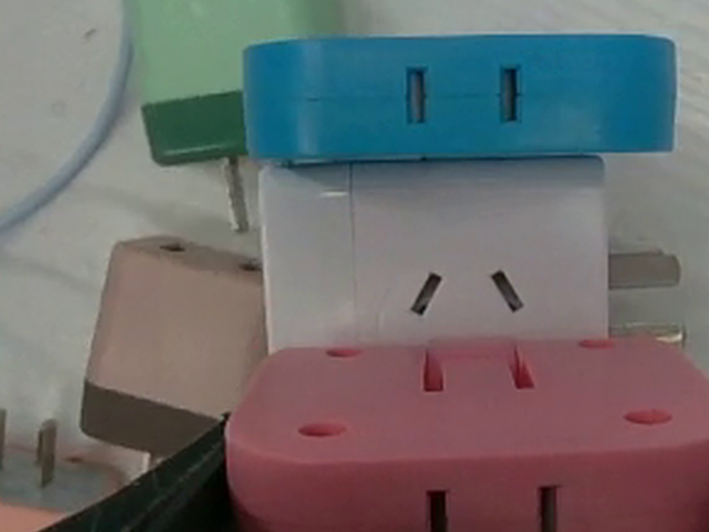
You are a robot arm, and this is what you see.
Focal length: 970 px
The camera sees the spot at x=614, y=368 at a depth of 0.14 m.
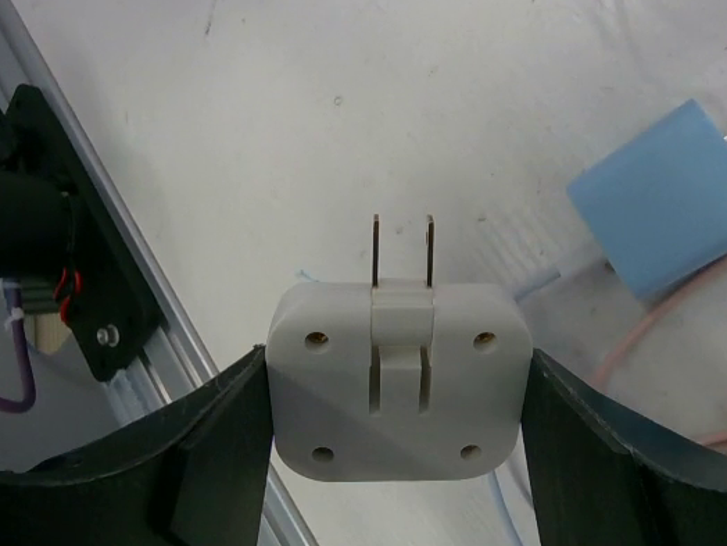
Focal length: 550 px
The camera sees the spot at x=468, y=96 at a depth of 0.21 m.
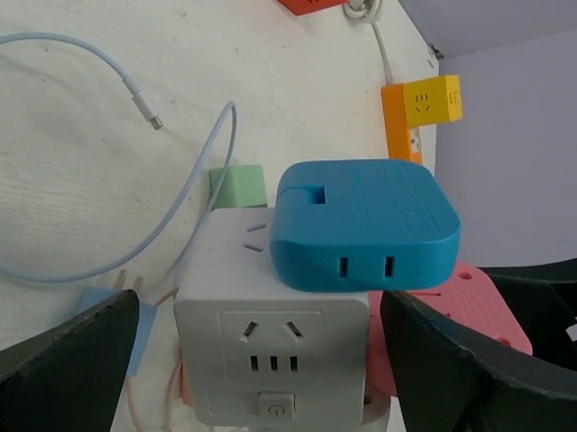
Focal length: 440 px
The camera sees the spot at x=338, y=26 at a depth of 0.51 m.
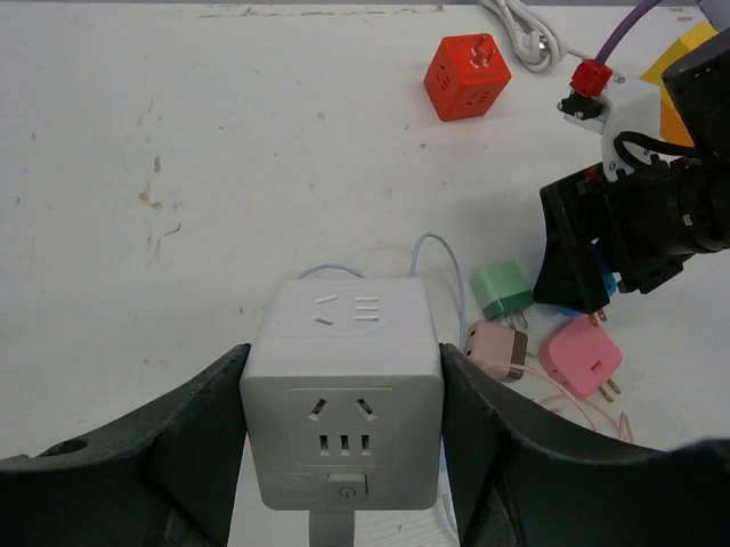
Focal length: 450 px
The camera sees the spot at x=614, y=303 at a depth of 0.43 m.
